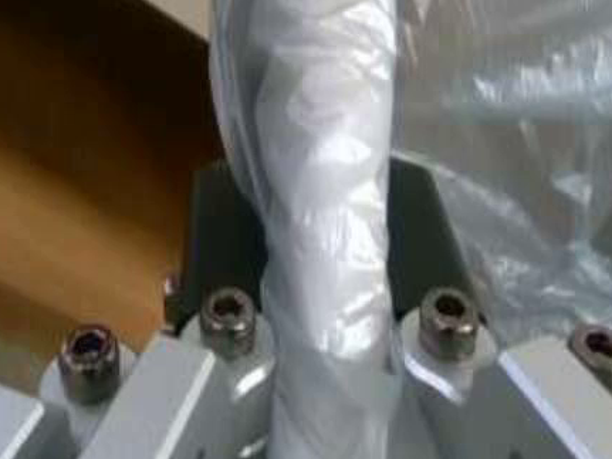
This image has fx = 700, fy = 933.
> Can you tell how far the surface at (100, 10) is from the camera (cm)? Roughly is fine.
64 centimeters
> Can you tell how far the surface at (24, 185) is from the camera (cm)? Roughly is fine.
49 centimeters
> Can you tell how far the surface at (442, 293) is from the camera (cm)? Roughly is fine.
10 centimeters
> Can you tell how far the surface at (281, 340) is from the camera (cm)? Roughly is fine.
9 centimeters
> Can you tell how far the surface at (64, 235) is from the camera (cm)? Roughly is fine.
50 centimeters
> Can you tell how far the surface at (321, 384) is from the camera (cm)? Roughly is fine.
9 centimeters
